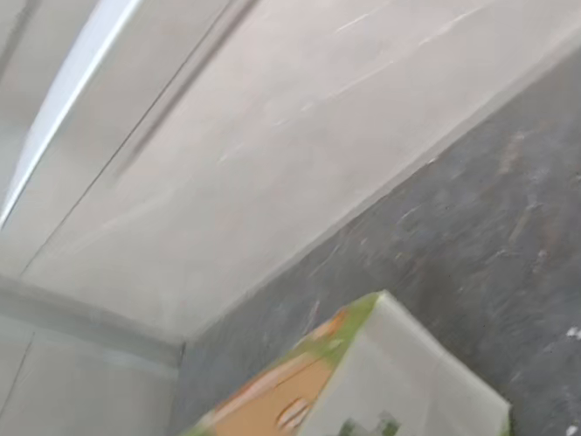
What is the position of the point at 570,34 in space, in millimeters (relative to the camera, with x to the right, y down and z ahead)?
(235, -145, 448)

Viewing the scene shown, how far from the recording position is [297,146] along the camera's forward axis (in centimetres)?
61.9

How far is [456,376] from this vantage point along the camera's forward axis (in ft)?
1.230

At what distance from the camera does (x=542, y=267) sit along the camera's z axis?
0.392 m

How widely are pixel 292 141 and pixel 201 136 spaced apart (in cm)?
9.0

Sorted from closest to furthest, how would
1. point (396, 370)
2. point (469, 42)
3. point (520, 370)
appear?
point (396, 370) < point (520, 370) < point (469, 42)

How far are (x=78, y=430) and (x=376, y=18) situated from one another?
26.42 inches

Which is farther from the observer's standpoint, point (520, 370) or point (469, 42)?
point (469, 42)

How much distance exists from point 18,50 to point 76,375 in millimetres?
483

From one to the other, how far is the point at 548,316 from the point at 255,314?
17.31 inches

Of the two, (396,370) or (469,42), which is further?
(469,42)

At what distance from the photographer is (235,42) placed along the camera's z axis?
0.529 m

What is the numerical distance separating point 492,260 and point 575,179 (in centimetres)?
8.8

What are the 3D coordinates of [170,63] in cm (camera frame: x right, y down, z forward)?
(-10.2, -13.4, 56.0)

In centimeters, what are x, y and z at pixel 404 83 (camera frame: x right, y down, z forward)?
(10.6, -11.7, 53.0)

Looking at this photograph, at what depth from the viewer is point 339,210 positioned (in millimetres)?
670

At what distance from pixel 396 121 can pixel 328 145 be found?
79 millimetres

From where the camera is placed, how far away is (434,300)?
0.481 metres

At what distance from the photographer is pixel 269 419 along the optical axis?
0.290 metres

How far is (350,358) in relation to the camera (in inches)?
13.02

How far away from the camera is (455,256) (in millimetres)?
479

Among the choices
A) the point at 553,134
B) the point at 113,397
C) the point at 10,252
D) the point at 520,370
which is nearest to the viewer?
the point at 520,370
